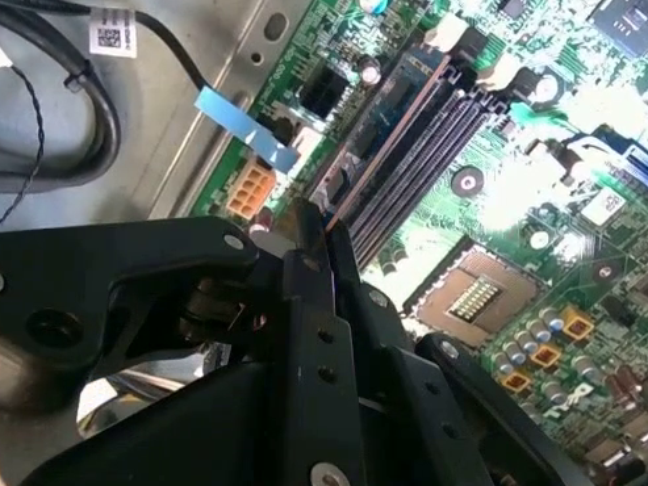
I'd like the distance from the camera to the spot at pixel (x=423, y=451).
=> 7.7 cm
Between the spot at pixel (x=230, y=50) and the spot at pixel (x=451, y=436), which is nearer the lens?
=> the spot at pixel (x=451, y=436)
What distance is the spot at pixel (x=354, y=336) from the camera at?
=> 11.2 cm
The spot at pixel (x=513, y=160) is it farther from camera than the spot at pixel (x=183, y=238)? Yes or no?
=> yes
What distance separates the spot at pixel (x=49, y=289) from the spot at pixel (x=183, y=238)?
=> 3.3 cm
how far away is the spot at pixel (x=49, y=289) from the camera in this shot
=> 7.2 cm
